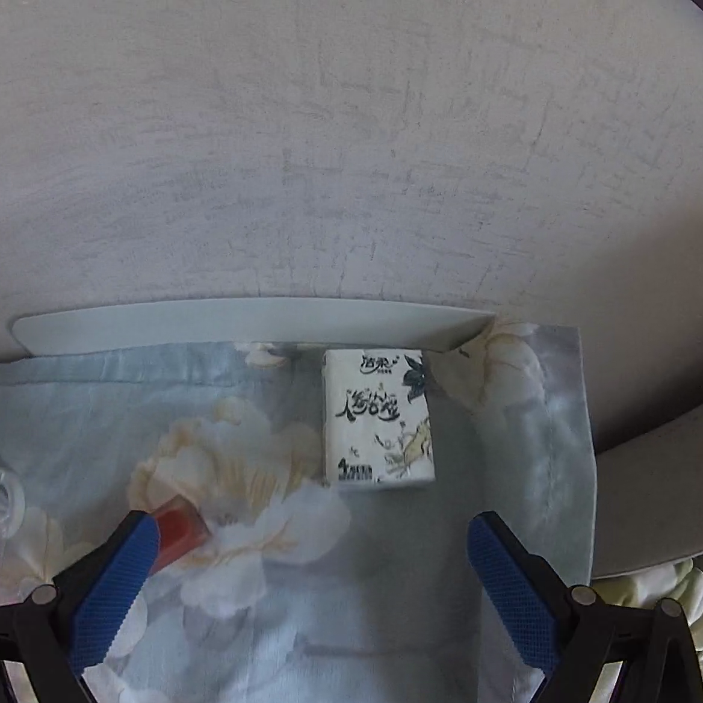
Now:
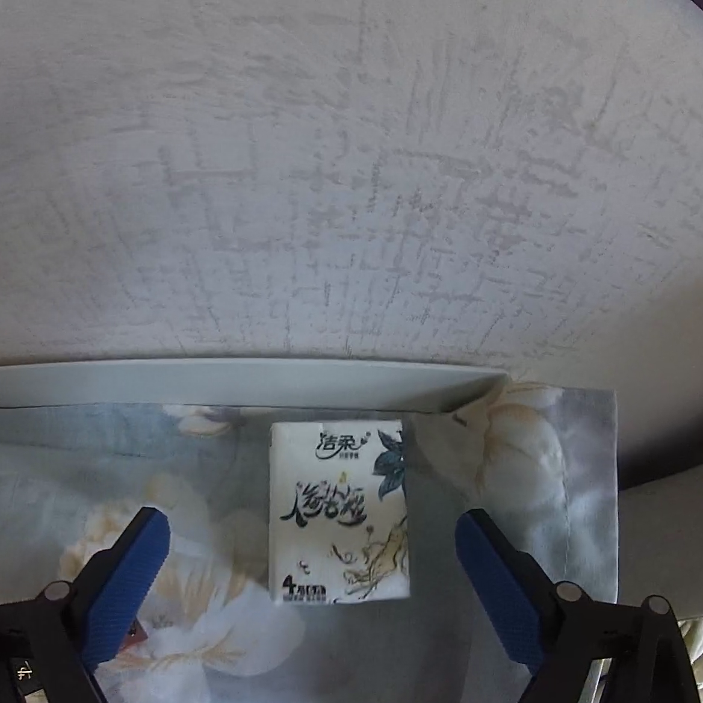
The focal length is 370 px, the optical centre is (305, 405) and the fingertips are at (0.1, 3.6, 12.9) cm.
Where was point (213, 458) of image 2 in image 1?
[274, 385]
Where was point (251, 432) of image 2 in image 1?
[304, 364]
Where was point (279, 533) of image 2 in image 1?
[334, 427]
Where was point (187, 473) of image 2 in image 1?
[252, 396]
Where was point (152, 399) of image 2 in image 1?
[224, 338]
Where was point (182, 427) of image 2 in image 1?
[248, 360]
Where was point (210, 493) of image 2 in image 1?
[271, 411]
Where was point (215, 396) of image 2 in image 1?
[279, 334]
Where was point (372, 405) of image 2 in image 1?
[397, 343]
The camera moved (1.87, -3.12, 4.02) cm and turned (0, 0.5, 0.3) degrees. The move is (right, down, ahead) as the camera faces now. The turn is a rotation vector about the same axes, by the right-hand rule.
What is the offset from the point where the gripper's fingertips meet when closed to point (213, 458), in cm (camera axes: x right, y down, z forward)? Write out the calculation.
In image 1: (274, 385)
Lens distortion: small
With the camera's turn undone = (274, 385) rotated by (0, -0.5, -0.3) degrees = (271, 385)
Parallax in y = 385 - 458 = -73 px
Pixels from centre = 385 - 405 = -20 px
Depth = (focal length * move down - pixels from centre * move ahead) / parallax = (370 * (-3.12) - (-20) * 4.02) / (-73) = (-1154.4 - (-80.4)) / (-73) = -1074 / (-73) = 14.7 cm
Right of the camera ≈ -3.8 cm
Down from the camera ≈ 2.2 cm
Offset = (right, down, depth) - fingertips = (-3.8, 2.2, 14.7) - (0.1, 3.6, 12.9) = (-3.9, -1.4, 1.8) cm
Between the fingers? no
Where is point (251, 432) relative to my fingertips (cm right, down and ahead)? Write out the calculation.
In image 1: (304, 364)
Lens distortion: small
With the camera's turn undone = (304, 364) rotated by (0, -0.5, -0.3) degrees = (301, 364)
Parallax in y = 364 - 432 = -68 px
Pixels from centre = 364 - 405 = -41 px
Depth = (focal length * move down - pixels from centre * move ahead) / parallax = (370 * (-3.12) - (-41) * 4.02) / (-68) = (-1154.4 - (-164.82)) / (-68) = -989.58 / (-68) = 14.6 cm
Right of the camera = (x - centre x) * depth / focal length = (251 - 305) * 14.6 / 370 = -2.1 cm
Down from the camera = (y - centre y) * depth / focal length = (432 - 405) * 14.6 / 370 = 1.1 cm
Offset = (right, down, depth) - fingertips = (-2.1, 1.1, 14.6) - (0.1, 3.6, 12.9) = (-2.2, -2.5, 1.7) cm
Between the fingers? no
